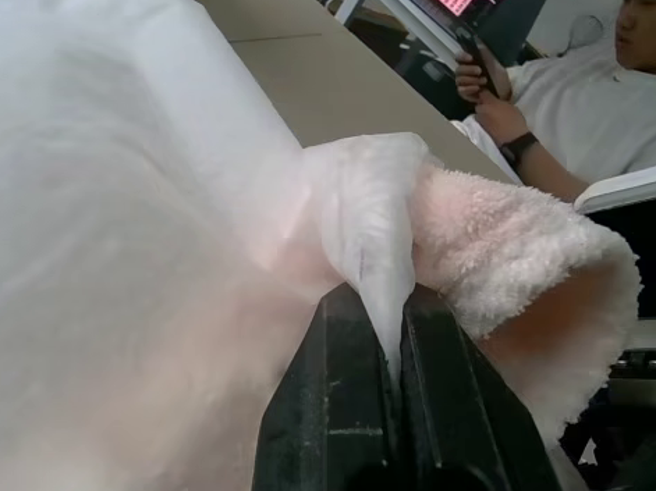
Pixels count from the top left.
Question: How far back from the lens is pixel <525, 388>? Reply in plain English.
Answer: The depth is 104mm.

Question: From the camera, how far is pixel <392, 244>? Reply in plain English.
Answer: The depth is 85mm.

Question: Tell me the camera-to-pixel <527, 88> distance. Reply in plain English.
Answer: I'd say 1149mm.

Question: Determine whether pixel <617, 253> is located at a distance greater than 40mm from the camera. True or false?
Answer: True.

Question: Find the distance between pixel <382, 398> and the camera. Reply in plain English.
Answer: 65mm or so.

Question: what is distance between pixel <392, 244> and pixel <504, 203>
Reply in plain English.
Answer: Straight line: 23mm.

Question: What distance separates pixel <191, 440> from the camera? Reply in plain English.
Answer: It's roughly 81mm from the lens.

